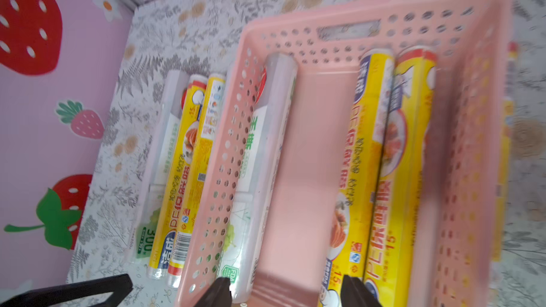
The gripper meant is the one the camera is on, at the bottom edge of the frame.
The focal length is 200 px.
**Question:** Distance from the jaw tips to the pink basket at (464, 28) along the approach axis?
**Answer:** Approx. 6.6 in.

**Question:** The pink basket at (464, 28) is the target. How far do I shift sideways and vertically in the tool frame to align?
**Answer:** It's 6.7 in to the right and 4.7 in up in the gripper's frame.

